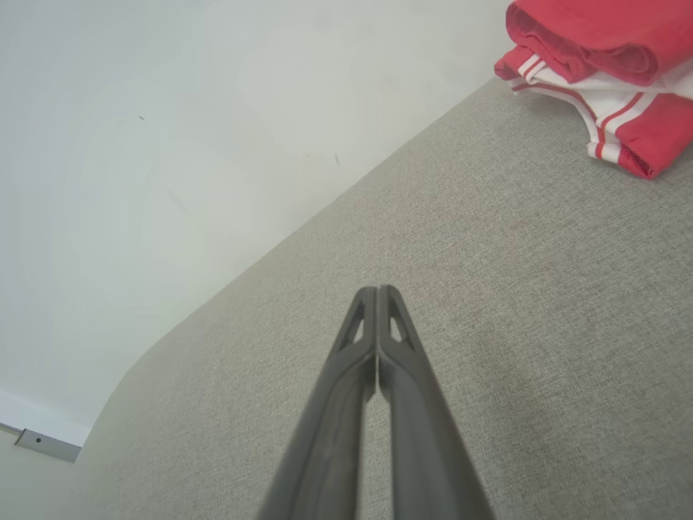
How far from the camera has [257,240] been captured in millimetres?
710

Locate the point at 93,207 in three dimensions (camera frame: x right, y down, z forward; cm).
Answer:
(-44.7, -9.2, 67.8)

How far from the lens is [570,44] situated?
0.200m

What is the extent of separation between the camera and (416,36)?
0.517m

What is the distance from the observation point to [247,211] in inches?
26.66

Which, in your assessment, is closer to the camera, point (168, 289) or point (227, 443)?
point (227, 443)

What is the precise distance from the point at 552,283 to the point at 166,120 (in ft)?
2.021

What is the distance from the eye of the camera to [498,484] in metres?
0.134

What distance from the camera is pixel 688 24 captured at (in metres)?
0.132

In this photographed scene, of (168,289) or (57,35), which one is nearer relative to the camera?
(57,35)

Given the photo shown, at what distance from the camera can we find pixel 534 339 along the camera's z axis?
0.157 meters

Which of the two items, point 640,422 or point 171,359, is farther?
point 171,359

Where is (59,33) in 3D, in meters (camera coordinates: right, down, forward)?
(-0.395, -0.312, 0.531)

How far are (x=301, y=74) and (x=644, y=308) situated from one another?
54.7cm

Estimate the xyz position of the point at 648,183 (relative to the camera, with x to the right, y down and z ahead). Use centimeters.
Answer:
(15.4, -4.0, 16.3)

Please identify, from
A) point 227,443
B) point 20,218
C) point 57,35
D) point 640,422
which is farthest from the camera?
point 20,218

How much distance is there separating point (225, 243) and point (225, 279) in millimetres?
86

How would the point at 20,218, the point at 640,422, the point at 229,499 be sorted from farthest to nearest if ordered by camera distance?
1. the point at 20,218
2. the point at 229,499
3. the point at 640,422

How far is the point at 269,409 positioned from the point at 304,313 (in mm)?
83

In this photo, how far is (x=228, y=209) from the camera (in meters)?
0.675

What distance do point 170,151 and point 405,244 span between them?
1.661 ft

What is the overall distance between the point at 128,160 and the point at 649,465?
0.740 meters

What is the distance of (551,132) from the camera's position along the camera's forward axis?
0.786 ft
